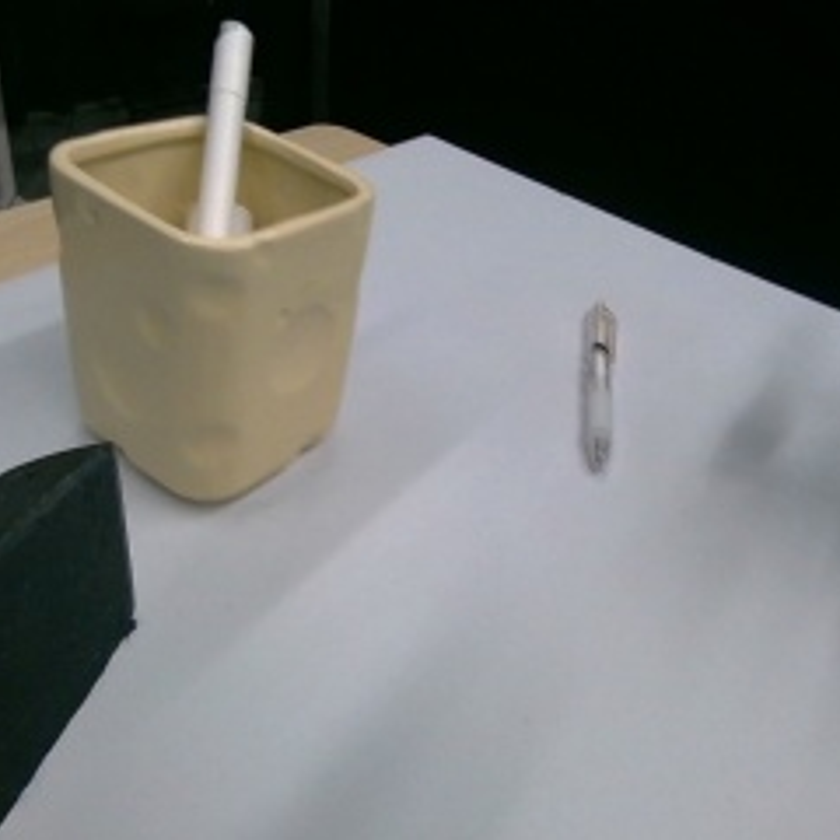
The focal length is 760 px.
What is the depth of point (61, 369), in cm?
32.1
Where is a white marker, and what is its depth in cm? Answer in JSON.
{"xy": [215, 215], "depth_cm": 26.2}
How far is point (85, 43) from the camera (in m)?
2.05
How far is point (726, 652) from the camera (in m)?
0.28
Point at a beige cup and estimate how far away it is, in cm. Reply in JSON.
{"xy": [204, 320], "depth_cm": 22.2}
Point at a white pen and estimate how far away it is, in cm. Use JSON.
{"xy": [596, 320], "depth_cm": 42.6}
